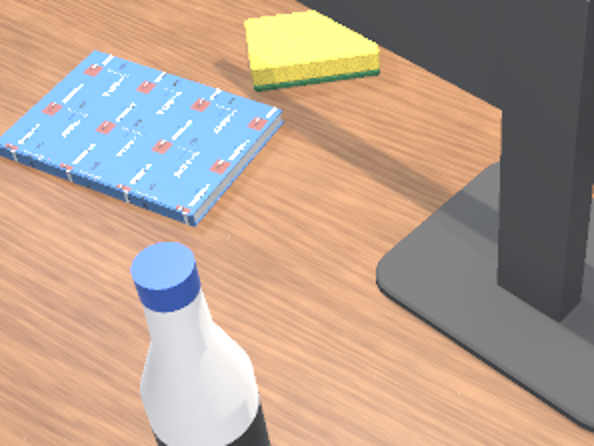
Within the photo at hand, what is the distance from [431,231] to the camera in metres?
0.847

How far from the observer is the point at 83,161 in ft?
3.070

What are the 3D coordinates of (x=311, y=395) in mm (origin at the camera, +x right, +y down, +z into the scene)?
(10, 115, 771)

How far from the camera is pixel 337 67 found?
3.217 feet

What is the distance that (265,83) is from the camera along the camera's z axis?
3.235 ft

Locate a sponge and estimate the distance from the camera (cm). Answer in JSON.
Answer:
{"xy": [307, 51], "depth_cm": 98.2}

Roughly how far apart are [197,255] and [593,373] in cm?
30.8

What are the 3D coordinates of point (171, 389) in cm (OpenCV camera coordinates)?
(-6.3, 8.4, 58.9)

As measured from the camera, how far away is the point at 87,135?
3.140ft

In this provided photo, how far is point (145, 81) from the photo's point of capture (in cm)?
99.8

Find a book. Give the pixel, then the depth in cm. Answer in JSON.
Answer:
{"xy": [143, 137], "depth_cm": 94.8}

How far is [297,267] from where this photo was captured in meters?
0.851

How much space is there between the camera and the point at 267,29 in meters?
1.009
